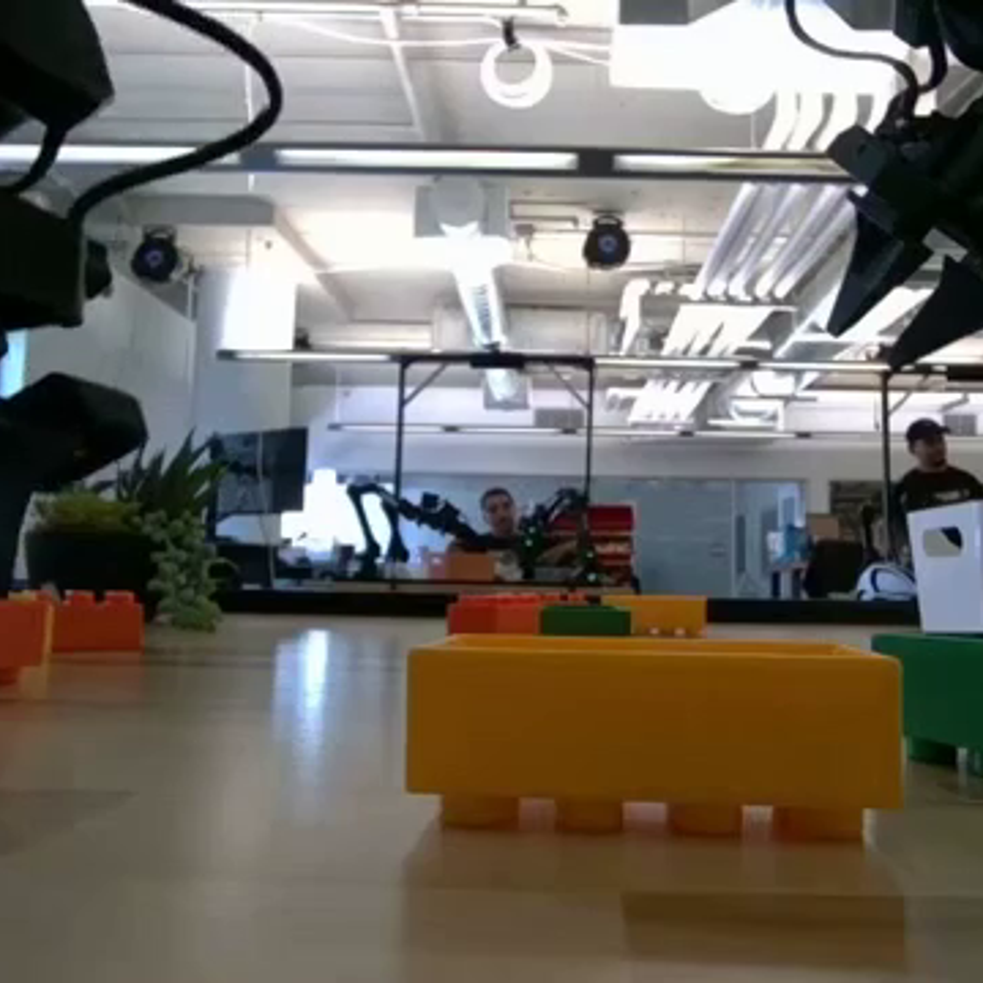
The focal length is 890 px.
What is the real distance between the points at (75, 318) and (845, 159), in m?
0.367
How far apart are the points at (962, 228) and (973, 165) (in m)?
0.032
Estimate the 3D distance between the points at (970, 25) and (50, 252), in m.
0.450
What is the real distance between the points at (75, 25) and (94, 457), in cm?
15.9
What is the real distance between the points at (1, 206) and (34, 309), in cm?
3.5
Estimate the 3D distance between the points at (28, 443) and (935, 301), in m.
0.484
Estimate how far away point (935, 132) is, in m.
0.503
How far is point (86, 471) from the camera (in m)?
0.367
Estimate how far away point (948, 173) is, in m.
0.483
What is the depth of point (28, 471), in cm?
31.3
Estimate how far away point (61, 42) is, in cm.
28.7
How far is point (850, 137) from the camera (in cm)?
45.9
